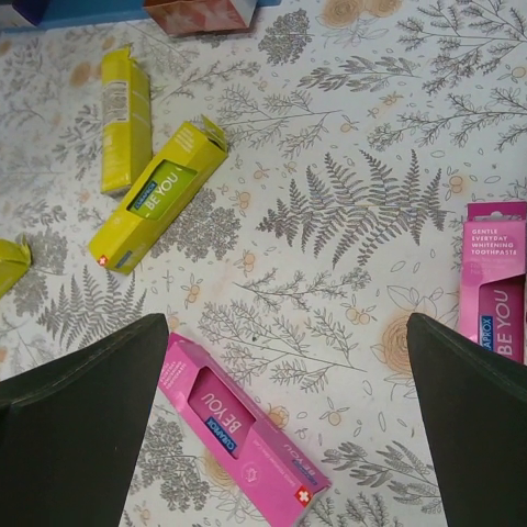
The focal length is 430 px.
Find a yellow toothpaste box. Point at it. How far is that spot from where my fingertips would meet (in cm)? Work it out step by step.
Where the fingertips would meet: pixel (285, 323), depth ≈ 14.9 cm
Yellow toothpaste box: pixel (172, 178), depth ≈ 40.8 cm
Ahead = object depth - fingertip depth = 40.8 - 14.9 = 25.9 cm
Right of the fingertips ≈ -10.9 cm
Down from the fingertips ≈ -10.4 cm
Straight-line distance = √(ahead² + right² + down²) = √(25.9² + (-10.9)² + (-10.4)²) = 30.0 cm
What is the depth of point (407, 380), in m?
0.297
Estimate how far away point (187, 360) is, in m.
0.339
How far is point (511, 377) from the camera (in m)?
0.088
